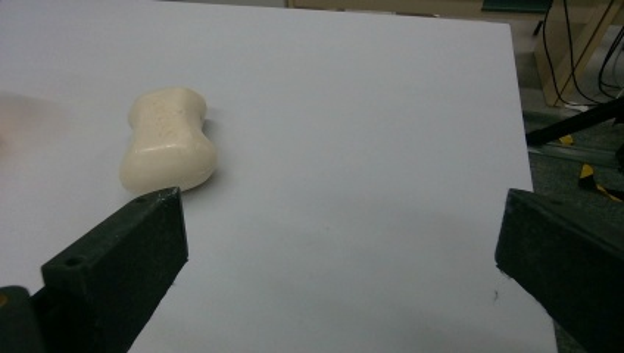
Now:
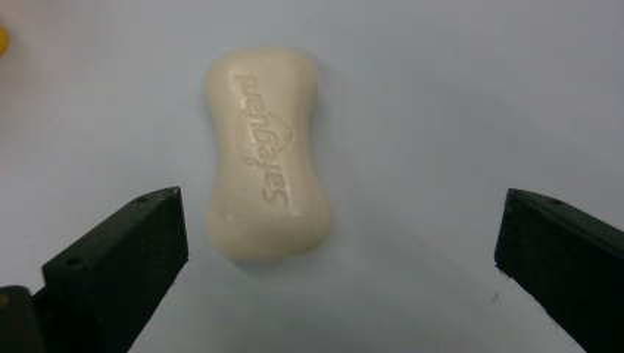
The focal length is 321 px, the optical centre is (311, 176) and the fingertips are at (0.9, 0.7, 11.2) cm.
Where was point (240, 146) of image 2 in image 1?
[145, 121]
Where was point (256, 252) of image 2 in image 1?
[155, 174]
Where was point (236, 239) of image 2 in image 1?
[138, 165]
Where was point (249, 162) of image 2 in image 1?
[151, 125]
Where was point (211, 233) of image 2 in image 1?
[119, 171]
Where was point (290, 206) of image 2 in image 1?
[178, 136]
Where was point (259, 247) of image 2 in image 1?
[157, 169]
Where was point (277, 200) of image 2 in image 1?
[169, 135]
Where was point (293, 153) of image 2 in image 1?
[183, 118]
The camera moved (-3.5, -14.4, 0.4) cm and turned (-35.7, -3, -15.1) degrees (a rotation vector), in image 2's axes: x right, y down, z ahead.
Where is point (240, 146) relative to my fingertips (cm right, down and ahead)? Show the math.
In image 1: (145, 121)
Lens distortion: small
Without the rotation = (145, 121) rotated by (35.7, 3, 15.1) degrees = (158, -210)
Shift in y = -210 - 146 = -356 px
Pixels from centre = -210 - 176 = -386 px
Depth = (focal length * move down - pixels from centre * move ahead) / shift = (321 * (-14.4) - (-386) * 0.4) / (-356) = (-4622.4 - (-154.4)) / (-356) = -4468 / (-356) = 12.6 cm
Right of the camera = (x - centre x) * depth / focal length = (240 - 311) * 12.6 / 321 = -2.8 cm
Down from the camera = (y - centre y) * depth / focal length = (146 - 176) * 12.6 / 321 = -1.2 cm
Offset = (right, down, depth) - fingertips = (-2.8, -1.2, 12.6) - (0.9, 0.7, 11.2) = (-3.7, -1.9, 1.4) cm
Would the fingertips close on that exact spot? no
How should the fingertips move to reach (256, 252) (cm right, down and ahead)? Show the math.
In image 1: (155, 174)
Lens distortion: small
Without the rotation = (155, 174) rotated by (35.7, 3, 15.1) degrees = (173, -107)
Shift in y = -107 - 252 = -359 px
Pixels from centre = -107 - 176 = -283 px
Depth = (focal length * move down - pixels from centre * move ahead) / shift = (321 * (-14.4) - (-283) * 0.4) / (-359) = (-4622.4 - (-113.2)) / (-359) = -4509.2 / (-359) = 12.6 cm
Right of the camera = (x - centre x) * depth / focal length = (256 - 311) * 12.6 / 321 = -2.2 cm
Down from the camera = (y - centre y) * depth / focal length = (252 - 176) * 12.6 / 321 = 3.0 cm
Offset = (right, down, depth) - fingertips = (-2.2, 3.0, 12.6) - (0.9, 0.7, 11.2) = (-3.1, 2.3, 1.4) cm
Would the fingertips close on that exact spot? no
